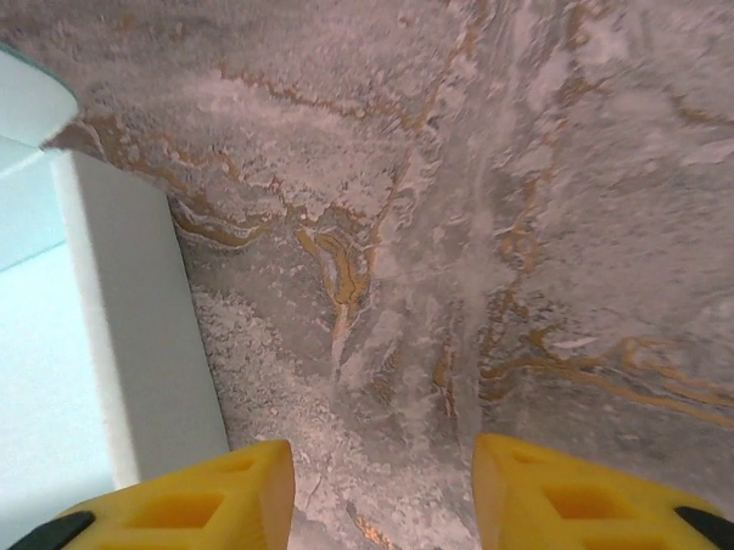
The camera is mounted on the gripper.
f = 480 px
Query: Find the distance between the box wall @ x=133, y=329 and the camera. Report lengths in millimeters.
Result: Estimated at 122 mm.
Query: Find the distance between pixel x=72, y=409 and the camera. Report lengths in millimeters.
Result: Estimated at 163 mm.
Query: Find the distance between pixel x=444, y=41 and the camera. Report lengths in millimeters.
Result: Estimated at 138 mm.
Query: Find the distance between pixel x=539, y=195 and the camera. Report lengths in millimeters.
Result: Estimated at 127 mm.
